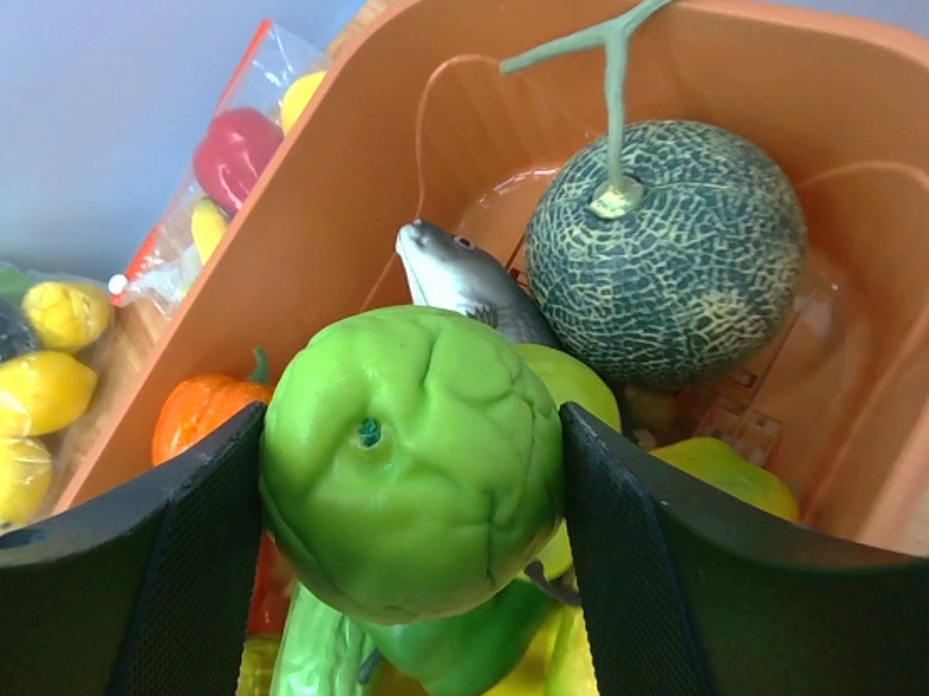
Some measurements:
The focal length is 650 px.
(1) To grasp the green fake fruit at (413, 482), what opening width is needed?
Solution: Around 59 millimetres.
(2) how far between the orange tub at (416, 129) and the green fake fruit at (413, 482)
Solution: Around 278 millimetres.
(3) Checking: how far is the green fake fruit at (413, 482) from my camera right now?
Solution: Around 112 millimetres.
